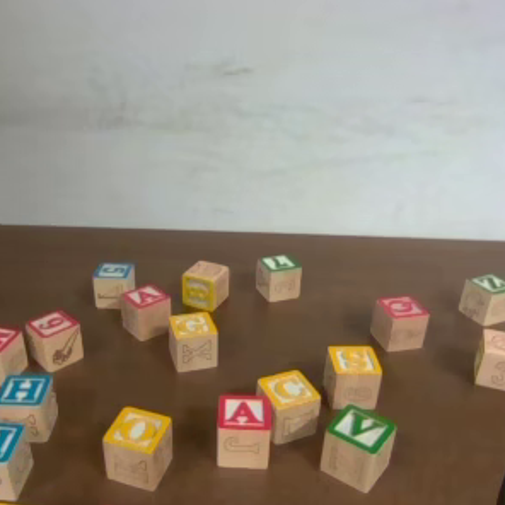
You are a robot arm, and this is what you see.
What does the green-bordered cube at 360,434 measure across?
(a) 0.026 m (b) 0.018 m (c) 0.037 m
Answer: (c)
Tell me the distance from the viewpoint to the green-bordered cube at 360,434.
(a) 0.466 m (b) 0.303 m
Answer: (b)
